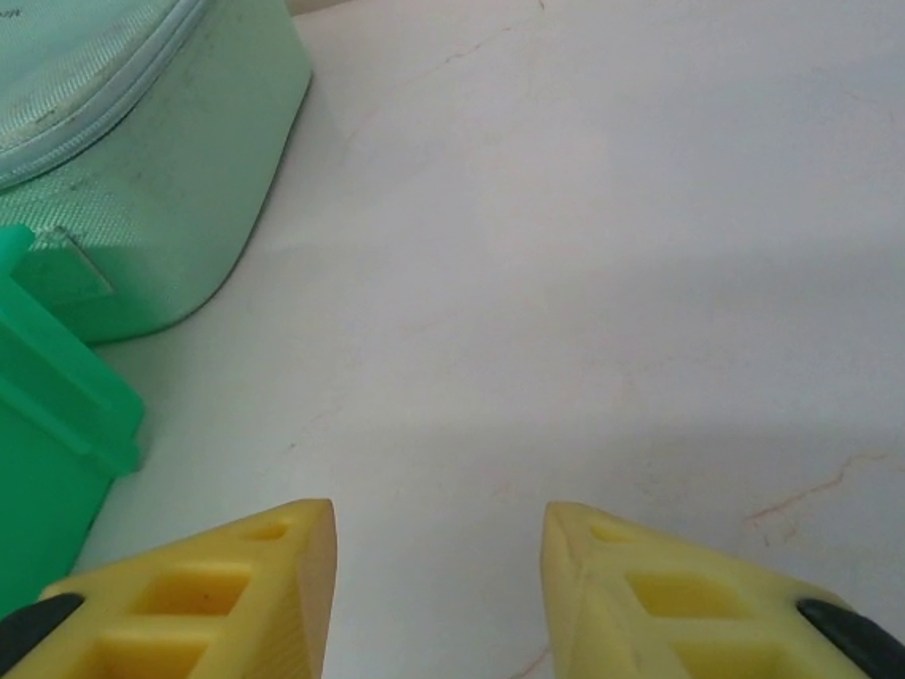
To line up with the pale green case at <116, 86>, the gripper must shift left.
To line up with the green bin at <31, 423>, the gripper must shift left.
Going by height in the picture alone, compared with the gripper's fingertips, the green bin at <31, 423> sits higher.
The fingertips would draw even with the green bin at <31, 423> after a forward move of 6.8 cm.
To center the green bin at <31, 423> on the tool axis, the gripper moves 11.2 cm left and 3.3 cm down.
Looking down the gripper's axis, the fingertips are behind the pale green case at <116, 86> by 14.4 cm.
